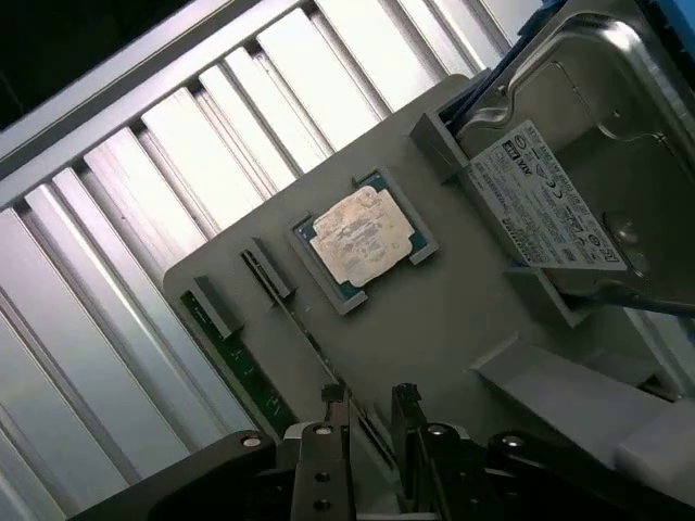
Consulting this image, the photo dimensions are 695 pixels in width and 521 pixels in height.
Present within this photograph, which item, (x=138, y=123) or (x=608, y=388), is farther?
(x=138, y=123)

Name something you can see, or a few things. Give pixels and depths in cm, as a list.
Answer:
- square silver processor [364, 232]: 22.4 cm
- hard drive [576, 163]: 13.4 cm

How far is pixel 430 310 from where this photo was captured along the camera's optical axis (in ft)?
0.79

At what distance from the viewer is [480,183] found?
0.682 ft

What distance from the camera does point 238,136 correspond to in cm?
24.3

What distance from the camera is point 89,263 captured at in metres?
0.24

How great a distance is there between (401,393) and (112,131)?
0.713 feet

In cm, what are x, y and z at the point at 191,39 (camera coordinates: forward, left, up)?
(23.9, 8.8, 12.8)

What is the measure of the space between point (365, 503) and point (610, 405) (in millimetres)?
152

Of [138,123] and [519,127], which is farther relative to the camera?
[138,123]

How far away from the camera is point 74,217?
24.1cm

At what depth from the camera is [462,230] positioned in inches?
9.42

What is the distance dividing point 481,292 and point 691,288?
11.9cm

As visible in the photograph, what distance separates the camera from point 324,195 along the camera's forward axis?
23.8 centimetres

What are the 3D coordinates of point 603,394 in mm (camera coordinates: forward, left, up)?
(147, -89, -45)

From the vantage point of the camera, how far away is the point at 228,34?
0.788 ft

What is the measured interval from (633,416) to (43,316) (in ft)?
0.93

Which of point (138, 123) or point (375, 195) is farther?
point (138, 123)
